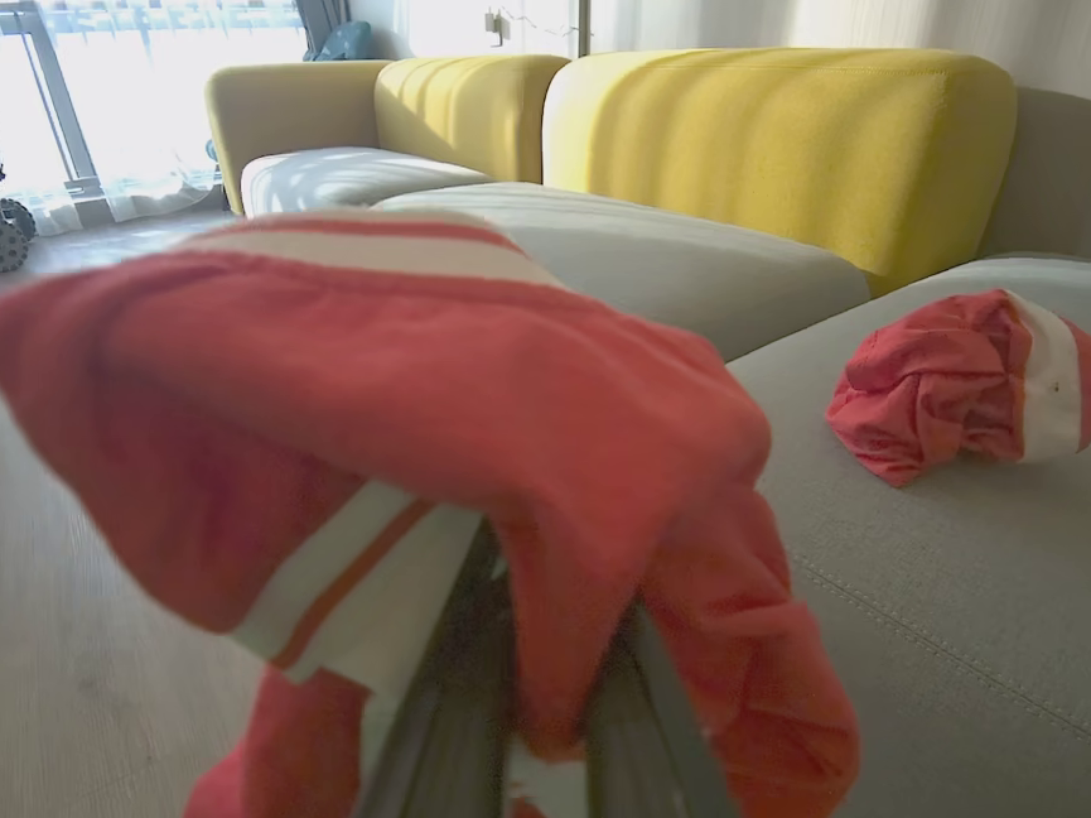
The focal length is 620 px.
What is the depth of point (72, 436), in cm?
7.3
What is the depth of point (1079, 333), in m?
0.42
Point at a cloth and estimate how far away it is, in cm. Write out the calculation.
Pixel: (976, 379)
Endpoints: (950, 296), (979, 453)
Size in pixels = √((979 − 950)² + (453 − 296)²) = 160 px
Actual size ≈ 12.0 cm
Depth = focal length × actual size ÷ size in pixels = 620 × 12.0 ÷ 160 = 46.5 cm
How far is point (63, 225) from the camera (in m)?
2.74
